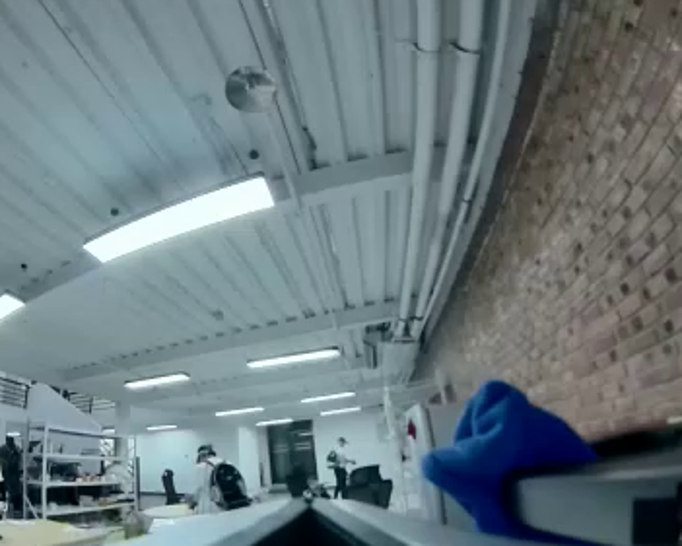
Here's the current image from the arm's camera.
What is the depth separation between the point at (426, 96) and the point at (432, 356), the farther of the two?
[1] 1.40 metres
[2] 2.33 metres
2

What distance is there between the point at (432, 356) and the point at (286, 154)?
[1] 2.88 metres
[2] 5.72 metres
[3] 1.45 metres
1

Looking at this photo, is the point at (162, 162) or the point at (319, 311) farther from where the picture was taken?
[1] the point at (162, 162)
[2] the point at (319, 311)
2

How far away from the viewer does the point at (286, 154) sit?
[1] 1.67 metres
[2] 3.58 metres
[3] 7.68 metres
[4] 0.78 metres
1

